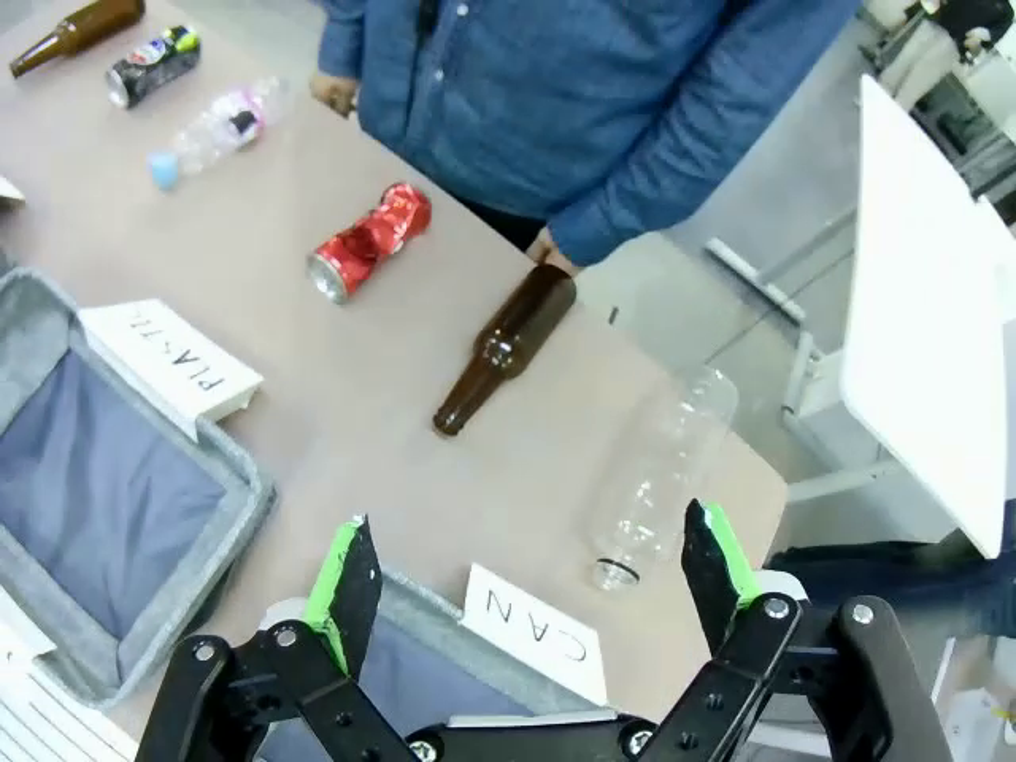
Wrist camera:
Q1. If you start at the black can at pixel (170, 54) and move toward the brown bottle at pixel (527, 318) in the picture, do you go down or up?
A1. down

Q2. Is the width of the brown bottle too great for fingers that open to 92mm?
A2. no

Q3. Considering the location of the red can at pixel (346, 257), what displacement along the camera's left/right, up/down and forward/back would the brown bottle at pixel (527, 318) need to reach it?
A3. 152mm to the left, then 47mm up, then 44mm back

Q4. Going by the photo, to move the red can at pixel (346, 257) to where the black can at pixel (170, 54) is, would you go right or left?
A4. left

